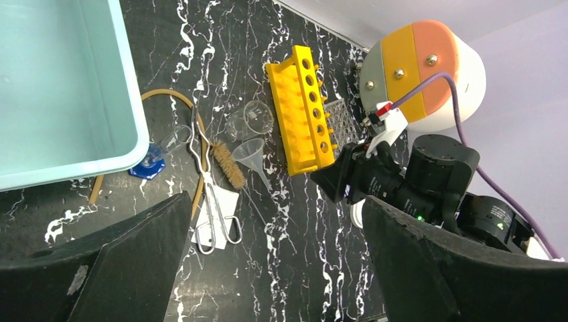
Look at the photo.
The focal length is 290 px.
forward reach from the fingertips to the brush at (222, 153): 24.0 cm
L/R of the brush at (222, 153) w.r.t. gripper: left
